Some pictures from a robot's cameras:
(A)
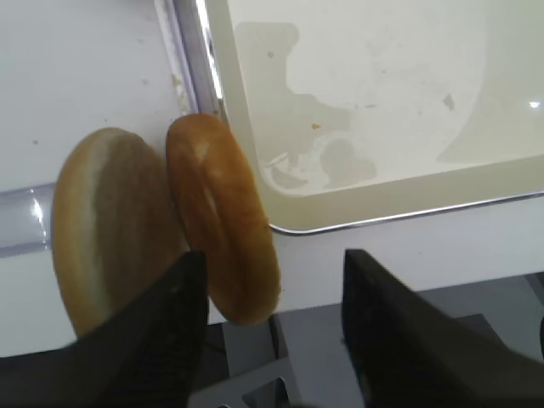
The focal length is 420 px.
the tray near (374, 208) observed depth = 20.3 cm
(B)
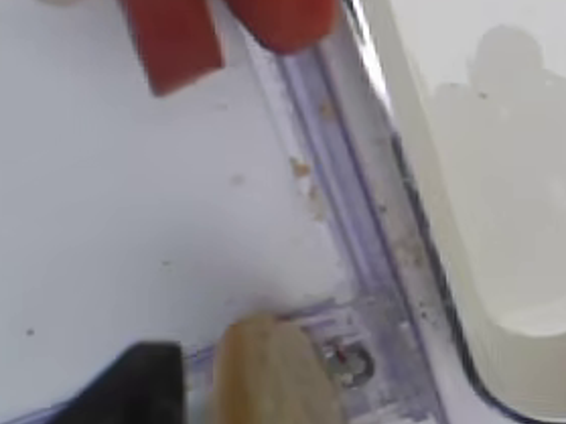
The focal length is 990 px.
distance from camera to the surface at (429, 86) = 22.3 cm
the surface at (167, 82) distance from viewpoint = 16.9 cm
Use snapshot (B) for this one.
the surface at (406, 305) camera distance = 25.0 cm
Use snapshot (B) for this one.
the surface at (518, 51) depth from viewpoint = 22.1 cm
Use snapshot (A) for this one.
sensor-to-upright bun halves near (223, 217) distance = 13.7 cm
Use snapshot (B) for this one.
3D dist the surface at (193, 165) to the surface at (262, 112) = 2.0 cm
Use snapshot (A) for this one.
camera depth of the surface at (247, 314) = 15.0 cm
